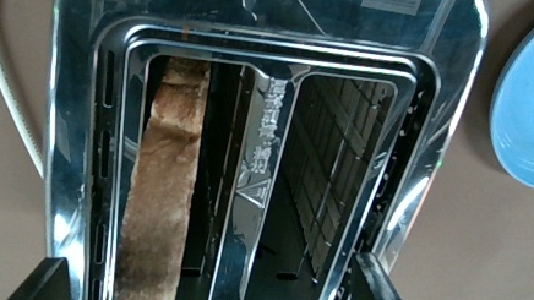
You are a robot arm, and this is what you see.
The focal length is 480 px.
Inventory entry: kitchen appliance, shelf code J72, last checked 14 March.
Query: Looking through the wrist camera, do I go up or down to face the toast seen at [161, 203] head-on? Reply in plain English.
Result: Looks like up.
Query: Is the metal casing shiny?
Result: Yes, it's shiny.
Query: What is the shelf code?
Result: The shelf code is J72.
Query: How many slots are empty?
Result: One slot
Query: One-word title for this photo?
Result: Toaster
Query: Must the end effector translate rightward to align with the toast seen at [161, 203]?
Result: No.
